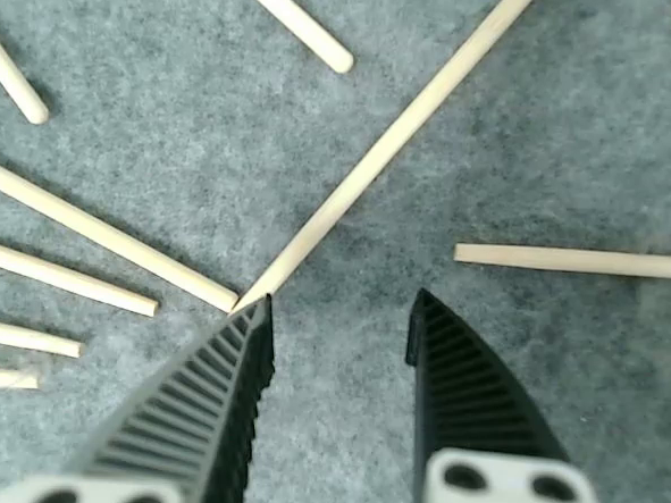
The depth of the long chopstick at column 394, row 139 is 132 mm.
The depth of the spot at column 341, row 181 is 138 mm.
The depth of the spot at column 580, row 281 is 138 mm.
The depth of the spot at column 607, row 242 is 136 mm.
The depth of the spot at column 227, row 52 is 135 mm.
The depth of the spot at column 312, row 35 is 129 mm.
From the lens, the spot at column 141, row 267 is about 143 mm away.
